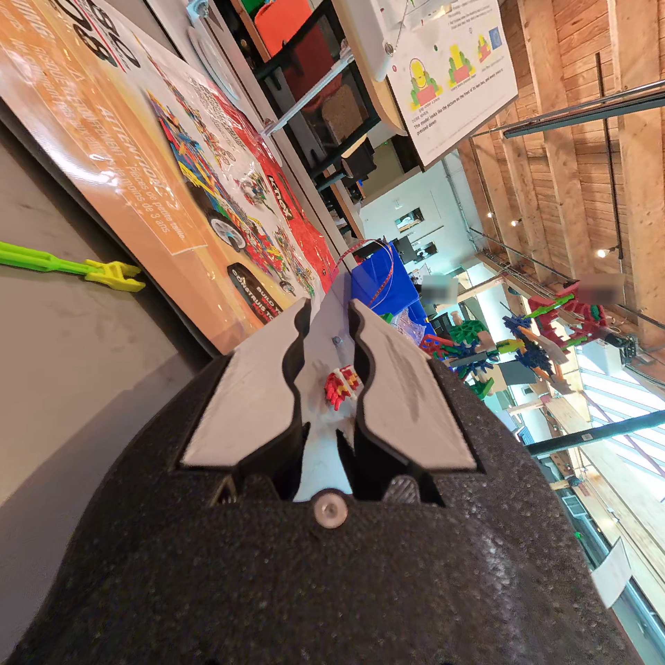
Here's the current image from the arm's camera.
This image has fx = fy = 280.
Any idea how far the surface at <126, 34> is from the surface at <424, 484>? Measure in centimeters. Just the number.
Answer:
29.9
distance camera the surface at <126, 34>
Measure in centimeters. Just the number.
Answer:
18.1
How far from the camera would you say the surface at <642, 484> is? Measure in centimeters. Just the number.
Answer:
467.1
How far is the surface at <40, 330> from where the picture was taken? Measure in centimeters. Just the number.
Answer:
8.4
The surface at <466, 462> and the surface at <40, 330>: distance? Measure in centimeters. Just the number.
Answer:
12.4
